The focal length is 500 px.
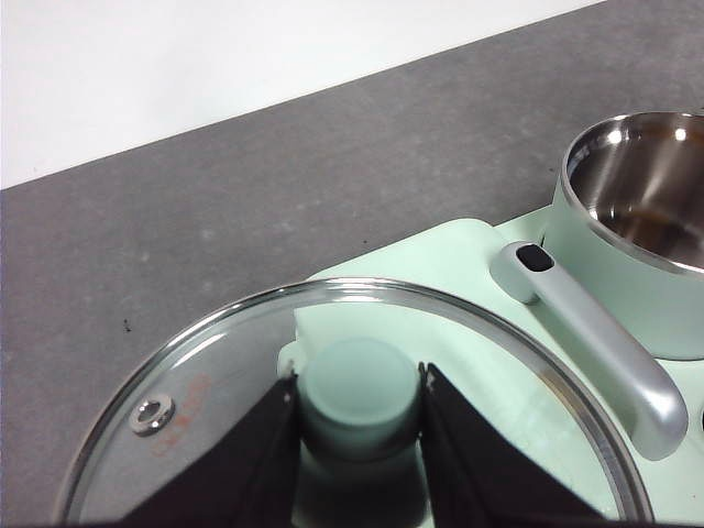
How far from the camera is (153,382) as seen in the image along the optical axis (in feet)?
0.530

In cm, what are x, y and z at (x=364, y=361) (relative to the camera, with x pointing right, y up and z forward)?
(0.1, -2.2, 11.6)

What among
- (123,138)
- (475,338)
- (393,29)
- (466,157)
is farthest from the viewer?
(393,29)

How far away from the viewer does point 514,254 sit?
315mm

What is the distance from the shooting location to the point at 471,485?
0.241ft

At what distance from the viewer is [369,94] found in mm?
675

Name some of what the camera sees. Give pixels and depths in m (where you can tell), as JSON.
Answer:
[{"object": "glass lid", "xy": [198, 396]}, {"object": "steamer", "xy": [650, 210], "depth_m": 0.389}]

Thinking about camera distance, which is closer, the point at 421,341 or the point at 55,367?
the point at 421,341

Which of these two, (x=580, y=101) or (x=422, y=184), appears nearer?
(x=422, y=184)

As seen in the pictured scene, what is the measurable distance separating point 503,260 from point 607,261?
6.0 cm

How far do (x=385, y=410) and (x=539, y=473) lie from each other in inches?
1.43

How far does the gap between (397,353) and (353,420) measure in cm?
2.1

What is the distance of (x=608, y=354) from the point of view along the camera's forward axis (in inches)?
10.26

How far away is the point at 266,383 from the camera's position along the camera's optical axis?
0.539ft

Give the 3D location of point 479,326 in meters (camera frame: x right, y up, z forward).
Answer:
(0.043, -0.022, 0.180)

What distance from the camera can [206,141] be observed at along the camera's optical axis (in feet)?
2.070

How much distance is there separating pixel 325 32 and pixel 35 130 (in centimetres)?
35.9

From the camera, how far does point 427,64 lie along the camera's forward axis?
0.714m
